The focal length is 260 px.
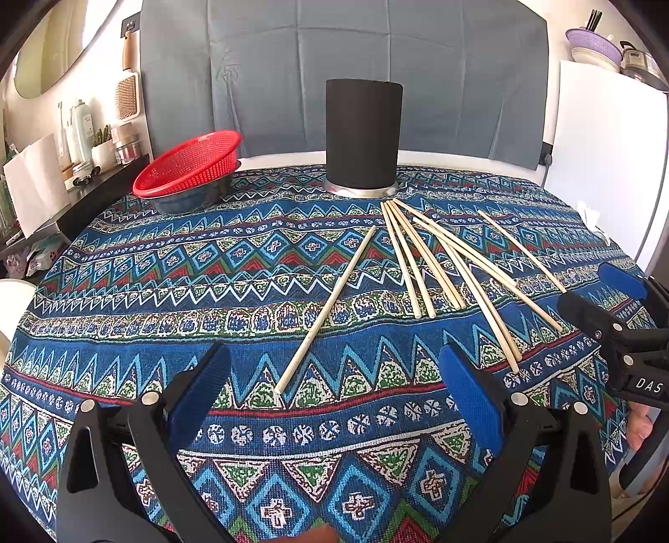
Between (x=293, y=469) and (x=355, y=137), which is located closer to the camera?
(x=293, y=469)

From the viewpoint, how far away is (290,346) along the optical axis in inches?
6.14

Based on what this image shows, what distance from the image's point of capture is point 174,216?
314 mm

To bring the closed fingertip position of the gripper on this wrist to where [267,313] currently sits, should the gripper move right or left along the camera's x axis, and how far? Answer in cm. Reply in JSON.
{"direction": "left", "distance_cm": 4.7}

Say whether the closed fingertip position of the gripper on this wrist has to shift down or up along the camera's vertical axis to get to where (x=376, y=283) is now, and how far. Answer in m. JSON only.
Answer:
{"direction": "up", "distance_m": 0.026}

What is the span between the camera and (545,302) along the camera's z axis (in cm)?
18.2

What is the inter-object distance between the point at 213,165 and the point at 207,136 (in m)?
0.15

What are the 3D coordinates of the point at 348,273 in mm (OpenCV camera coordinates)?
(12, 1, 209)

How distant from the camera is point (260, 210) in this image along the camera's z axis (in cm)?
30.4

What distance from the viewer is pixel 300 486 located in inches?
3.50

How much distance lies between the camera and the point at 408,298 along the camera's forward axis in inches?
7.54

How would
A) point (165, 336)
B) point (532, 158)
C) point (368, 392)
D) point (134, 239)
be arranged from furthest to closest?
point (532, 158)
point (134, 239)
point (165, 336)
point (368, 392)

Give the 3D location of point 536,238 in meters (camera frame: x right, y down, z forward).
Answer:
(0.280, -0.046, 0.272)

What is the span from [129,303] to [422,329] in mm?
245

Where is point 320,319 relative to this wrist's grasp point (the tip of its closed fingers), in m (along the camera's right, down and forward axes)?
(-0.009, -0.003, 0.039)

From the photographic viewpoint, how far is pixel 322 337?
16.3cm

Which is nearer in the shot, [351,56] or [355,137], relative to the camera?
[355,137]

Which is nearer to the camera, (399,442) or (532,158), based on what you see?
(399,442)

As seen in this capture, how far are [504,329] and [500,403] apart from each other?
123 mm

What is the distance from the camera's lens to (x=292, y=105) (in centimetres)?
48.3

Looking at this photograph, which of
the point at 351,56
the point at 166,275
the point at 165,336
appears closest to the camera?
the point at 165,336

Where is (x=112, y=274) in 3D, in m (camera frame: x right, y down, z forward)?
(-0.248, 0.002, 0.209)

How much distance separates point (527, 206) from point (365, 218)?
1.130ft

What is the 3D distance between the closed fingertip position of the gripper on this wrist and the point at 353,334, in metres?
0.04

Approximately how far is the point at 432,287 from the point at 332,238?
11.1 centimetres

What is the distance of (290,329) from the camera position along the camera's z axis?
16.6 cm

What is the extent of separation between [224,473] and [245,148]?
60.7cm
